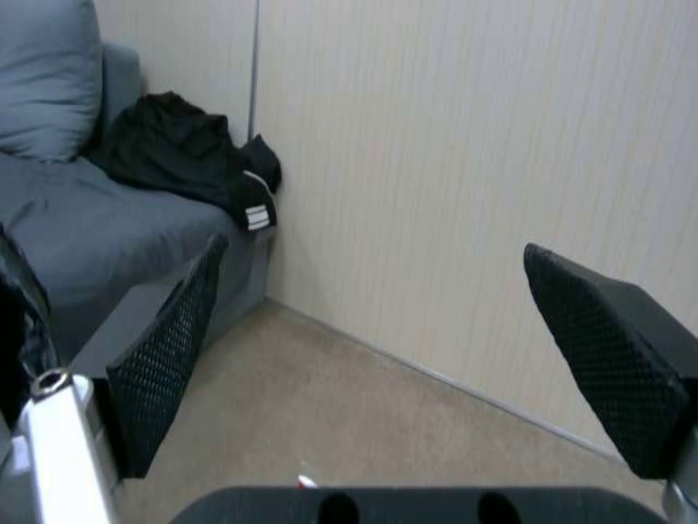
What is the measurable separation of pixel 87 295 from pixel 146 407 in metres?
0.605

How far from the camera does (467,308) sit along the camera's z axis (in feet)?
3.096

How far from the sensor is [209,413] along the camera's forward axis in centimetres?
76.5

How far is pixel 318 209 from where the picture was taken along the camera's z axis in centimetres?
107.5

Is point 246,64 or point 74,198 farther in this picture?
point 246,64

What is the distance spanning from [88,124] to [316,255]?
747 millimetres

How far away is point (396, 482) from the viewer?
2.355 ft

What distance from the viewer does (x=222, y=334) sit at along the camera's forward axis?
100.4cm

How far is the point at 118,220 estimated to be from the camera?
68.8cm

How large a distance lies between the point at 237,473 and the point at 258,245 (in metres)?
0.535

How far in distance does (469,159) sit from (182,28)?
95.9 cm

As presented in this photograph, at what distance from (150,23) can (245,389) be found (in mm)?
1002

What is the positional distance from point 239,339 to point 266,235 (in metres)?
0.238

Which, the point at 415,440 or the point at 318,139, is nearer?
the point at 415,440

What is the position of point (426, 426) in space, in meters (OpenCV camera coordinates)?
(0.178, 0.285, 0.839)

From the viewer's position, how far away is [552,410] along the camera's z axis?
89.0cm

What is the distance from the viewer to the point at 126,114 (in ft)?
3.596

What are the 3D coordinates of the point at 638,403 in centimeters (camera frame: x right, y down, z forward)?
(6.2, 2.2, 7.6)

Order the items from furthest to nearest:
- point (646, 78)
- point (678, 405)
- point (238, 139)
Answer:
point (238, 139)
point (646, 78)
point (678, 405)

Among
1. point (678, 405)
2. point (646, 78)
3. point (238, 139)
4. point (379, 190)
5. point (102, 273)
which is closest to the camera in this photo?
point (678, 405)

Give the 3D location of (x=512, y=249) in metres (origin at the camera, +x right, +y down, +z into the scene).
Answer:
(0.399, -0.028, 0.879)

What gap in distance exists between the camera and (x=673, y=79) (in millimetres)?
713

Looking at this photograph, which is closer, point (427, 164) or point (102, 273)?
point (102, 273)
